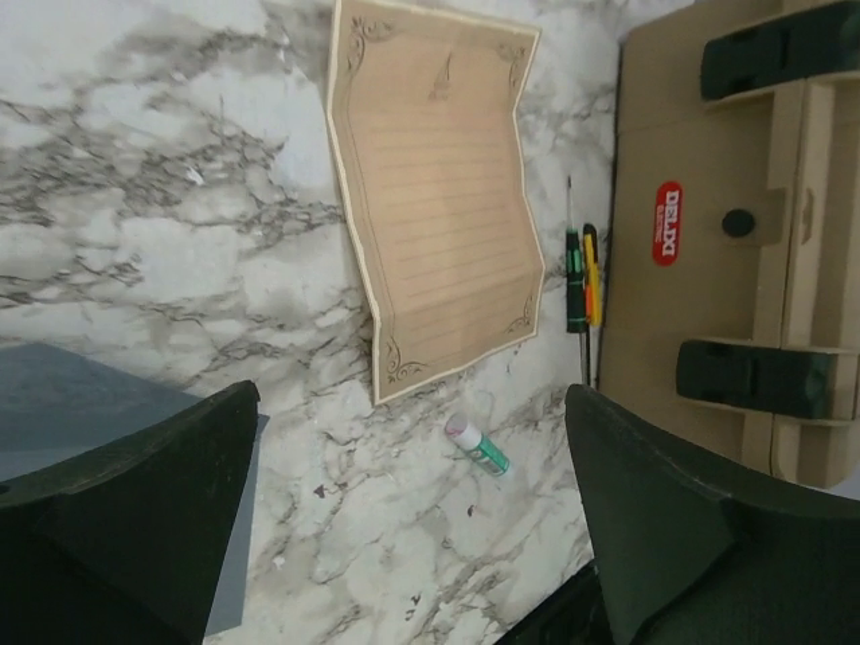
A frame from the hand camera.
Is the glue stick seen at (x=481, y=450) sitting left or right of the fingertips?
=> Right
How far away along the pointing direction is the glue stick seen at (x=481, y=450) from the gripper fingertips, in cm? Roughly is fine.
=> 11 centimetres
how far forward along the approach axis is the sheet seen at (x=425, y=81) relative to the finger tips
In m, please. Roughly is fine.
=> 0.27 metres
